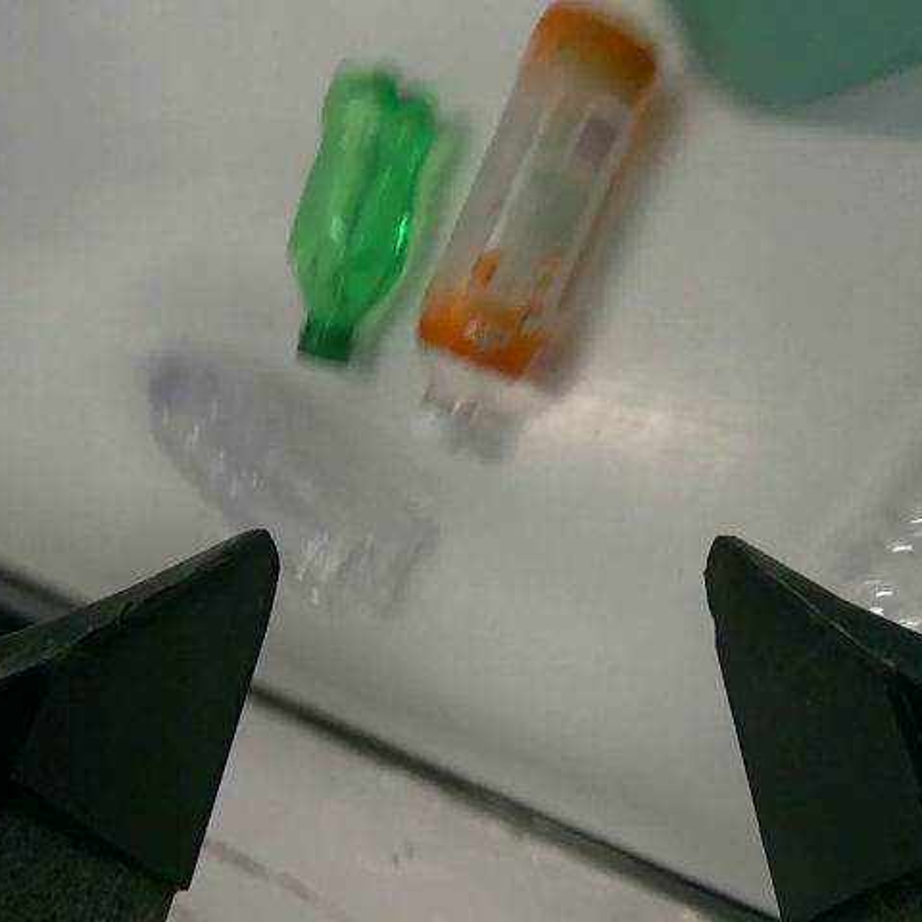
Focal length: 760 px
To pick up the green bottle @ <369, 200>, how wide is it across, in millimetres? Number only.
69
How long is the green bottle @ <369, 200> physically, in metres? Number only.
0.148
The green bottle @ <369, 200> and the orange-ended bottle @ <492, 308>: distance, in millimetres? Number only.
113
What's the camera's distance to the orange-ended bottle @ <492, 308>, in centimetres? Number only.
34.7
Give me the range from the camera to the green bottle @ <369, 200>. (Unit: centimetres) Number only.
40.5
